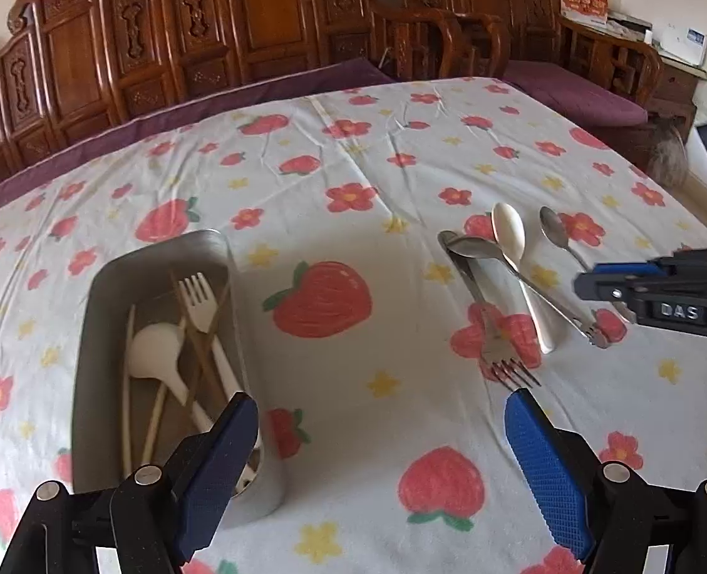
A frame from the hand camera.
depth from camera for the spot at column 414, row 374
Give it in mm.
250
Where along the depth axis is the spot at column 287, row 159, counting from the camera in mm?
465
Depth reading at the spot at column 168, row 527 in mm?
62
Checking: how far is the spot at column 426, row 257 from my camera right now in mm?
326
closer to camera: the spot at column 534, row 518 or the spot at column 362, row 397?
spot at column 534, row 518
